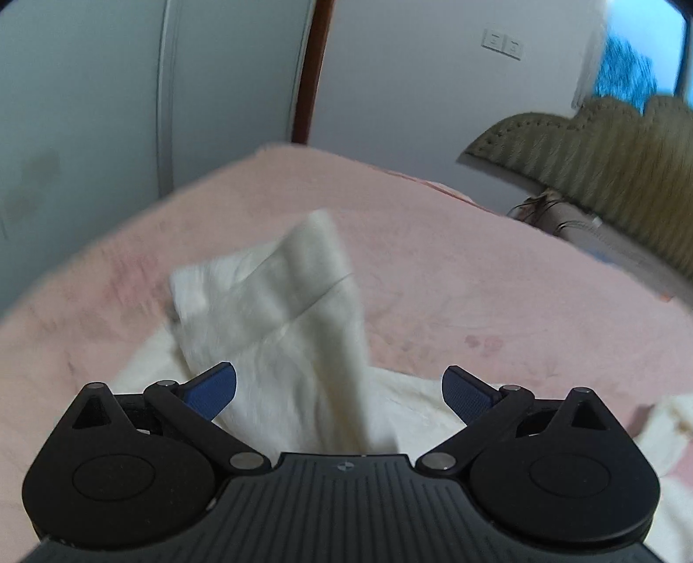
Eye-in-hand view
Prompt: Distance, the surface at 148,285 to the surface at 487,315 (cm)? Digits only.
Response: 41.6

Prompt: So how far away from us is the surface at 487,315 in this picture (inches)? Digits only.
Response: 16.8

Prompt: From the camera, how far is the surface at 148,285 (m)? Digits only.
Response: 0.270

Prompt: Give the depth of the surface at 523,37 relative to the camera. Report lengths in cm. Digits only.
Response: 88.2

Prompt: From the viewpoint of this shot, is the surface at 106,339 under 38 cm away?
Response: yep

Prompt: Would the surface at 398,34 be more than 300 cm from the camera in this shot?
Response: nope

